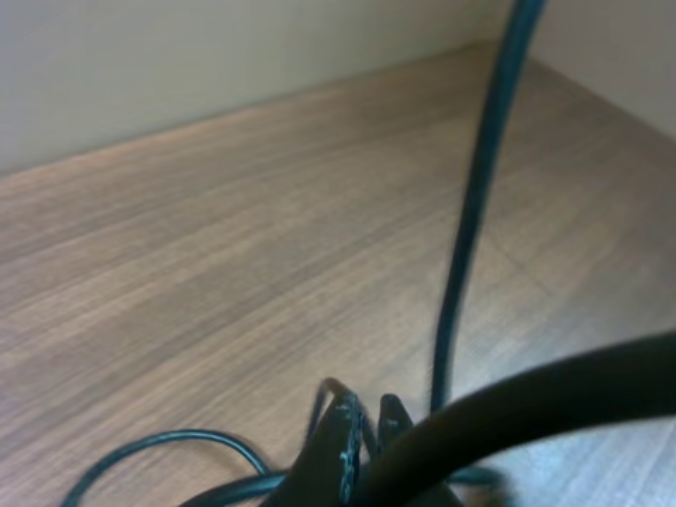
[request] what is distance of the spot at pixel x=493, y=485 to the camera
[reply] About 285 millimetres
[request] what is distance of the spot at pixel x=14, y=262 to the camera
[reply] About 344 millimetres
[request] distance from camera to the spot at pixel x=21, y=80?
[reply] About 366 millimetres
[request] the depth at the spot at pixel x=593, y=347?
[reply] About 373 millimetres
[request] What depth would a depth sensor at the camera report for the spot at pixel x=369, y=238?
[reply] About 418 millimetres
[request] I want to know how far the spot at pixel x=320, y=206 is from the camera.
[reply] About 436 millimetres
